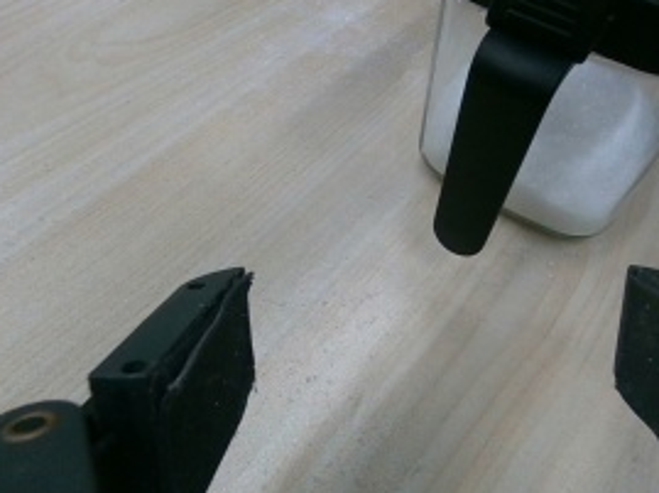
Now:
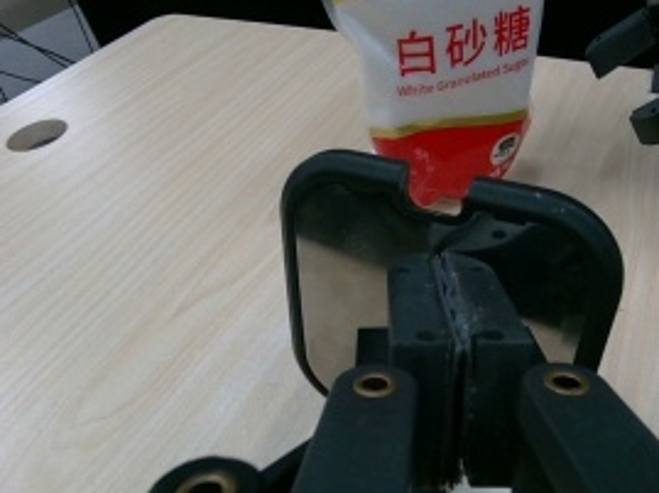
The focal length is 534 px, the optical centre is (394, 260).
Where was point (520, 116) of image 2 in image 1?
out of view
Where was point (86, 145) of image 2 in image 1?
out of view
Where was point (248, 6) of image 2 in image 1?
out of view
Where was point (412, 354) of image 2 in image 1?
on the gripper
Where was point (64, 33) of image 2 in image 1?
out of view
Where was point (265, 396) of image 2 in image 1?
[317, 63]
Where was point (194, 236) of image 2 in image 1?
out of view
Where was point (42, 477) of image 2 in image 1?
[51, 76]
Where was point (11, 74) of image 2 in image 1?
out of view
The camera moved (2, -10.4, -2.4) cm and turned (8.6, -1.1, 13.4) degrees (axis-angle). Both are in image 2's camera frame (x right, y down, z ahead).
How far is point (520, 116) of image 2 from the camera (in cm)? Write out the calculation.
Same point in image 1: out of view, so can't triangulate
Estimated depth ≈ 30.4 cm
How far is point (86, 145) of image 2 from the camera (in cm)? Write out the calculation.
Same point in image 1: out of view, so can't triangulate
Estimated depth ≈ 42.3 cm
